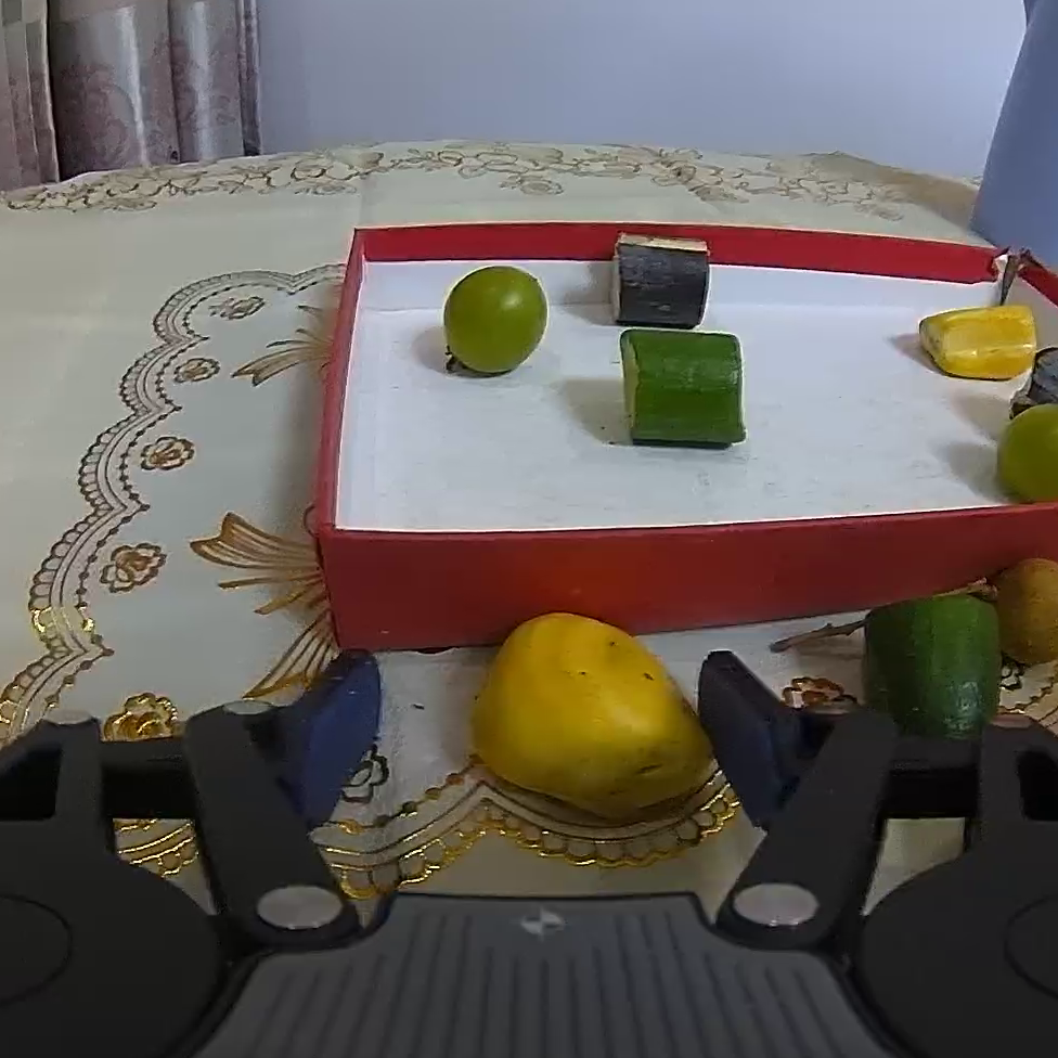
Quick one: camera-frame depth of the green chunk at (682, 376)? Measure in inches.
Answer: about 8.8 in
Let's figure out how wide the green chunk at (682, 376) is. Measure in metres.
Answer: about 0.033 m
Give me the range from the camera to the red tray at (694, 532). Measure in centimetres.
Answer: about 15.8 cm
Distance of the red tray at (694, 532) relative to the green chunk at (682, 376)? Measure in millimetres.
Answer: about 77 mm
